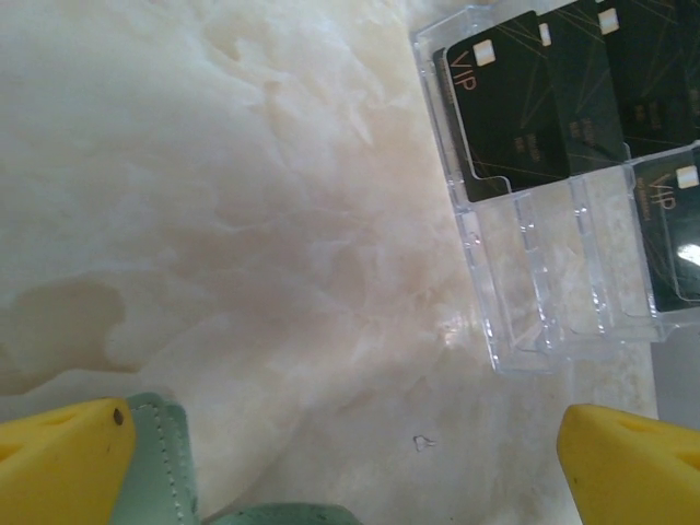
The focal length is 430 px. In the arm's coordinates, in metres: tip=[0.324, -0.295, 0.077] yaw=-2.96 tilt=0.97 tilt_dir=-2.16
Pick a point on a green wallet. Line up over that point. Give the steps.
Green wallet: at (175, 470)
Spot straight below the gripper: (211, 397)
Offset right in the picture ≈ -0.013 m
Offset up in the picture ≈ -0.018 m
Picture right, in the arm's axes = (cos(yaw), sin(yaw)) = (cos(-2.96), sin(-2.96)) = (-0.984, -0.181)
Picture up, in the arm's axes = (-sin(yaw), cos(yaw)) = (0.181, -0.984)
Move = offset right * picture right + offset up * picture up = -0.013 * (-0.984, -0.181) + (-0.018) * (0.181, -0.984) = (0.010, 0.020) m
Target = tip + move = (0.324, -0.295) + (0.010, 0.020) = (0.334, -0.275) m
Distance to move = sqrt(0.010^2 + 0.020^2) = 0.022 m
Lined up to begin with (within 0.02 m)? 0.022 >= 0.02, so no
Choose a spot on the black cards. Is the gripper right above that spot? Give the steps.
Black cards: at (503, 109)
Spot straight below the gripper: (211, 397)
Offset right in the picture ≈ 0.136 m
Offset up in the picture ≈ 0.138 m
Picture right, in the arm's axes = (cos(yaw), sin(yaw)) = (cos(-2.96), sin(-2.96)) = (-0.984, -0.181)
Picture up, in the arm's axes = (-sin(yaw), cos(yaw)) = (0.181, -0.984)
Move = offset right * picture right + offset up * picture up = 0.136 * (-0.984, -0.181) + 0.138 * (0.181, -0.984) = (-0.109, -0.160) m
Target = tip + move = (0.324, -0.295) + (-0.109, -0.160) = (0.215, -0.455) m
Distance to move = sqrt((-0.109)^2 + (-0.160)^2) = 0.194 m
Lined up (within 0.02 m)? 0.194 >= 0.02, so no
